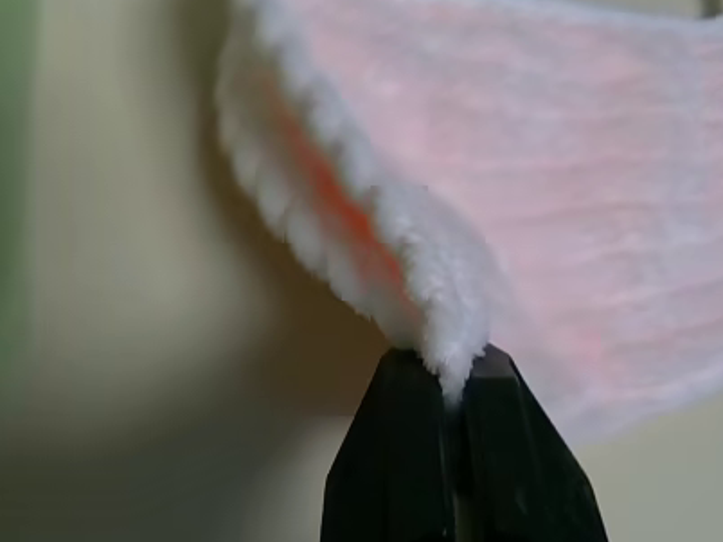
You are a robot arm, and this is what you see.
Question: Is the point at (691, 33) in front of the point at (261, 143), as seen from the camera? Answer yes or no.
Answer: no

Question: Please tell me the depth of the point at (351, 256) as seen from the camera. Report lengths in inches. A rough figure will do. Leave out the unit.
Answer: 5

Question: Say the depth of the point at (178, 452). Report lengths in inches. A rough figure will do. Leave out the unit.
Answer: 5

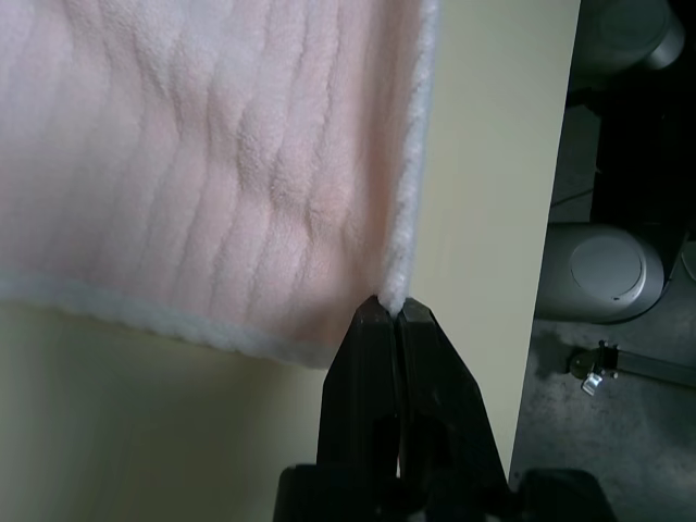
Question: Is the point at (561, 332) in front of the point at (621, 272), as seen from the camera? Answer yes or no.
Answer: no

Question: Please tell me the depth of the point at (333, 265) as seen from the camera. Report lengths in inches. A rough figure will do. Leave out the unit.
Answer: 6

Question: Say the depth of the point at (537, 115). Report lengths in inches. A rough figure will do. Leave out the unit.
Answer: 8

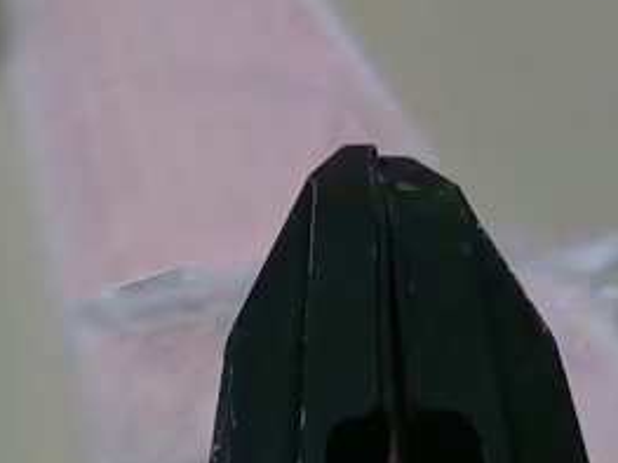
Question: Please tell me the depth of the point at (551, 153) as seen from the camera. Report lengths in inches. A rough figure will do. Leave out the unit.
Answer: 12

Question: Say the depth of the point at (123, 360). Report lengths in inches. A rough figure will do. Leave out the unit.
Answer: 9

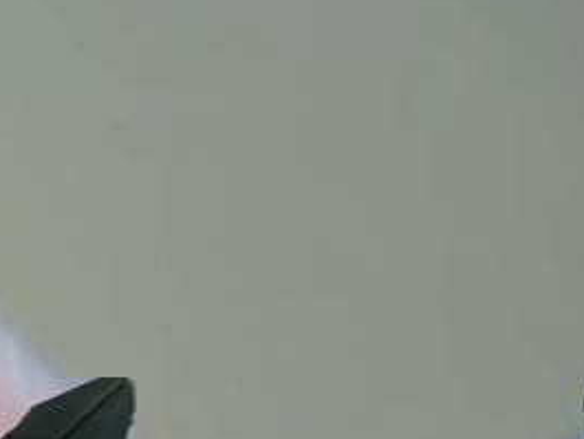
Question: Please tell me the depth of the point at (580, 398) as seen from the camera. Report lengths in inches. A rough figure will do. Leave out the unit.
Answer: 12

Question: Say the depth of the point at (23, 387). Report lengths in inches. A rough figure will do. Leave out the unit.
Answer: 8

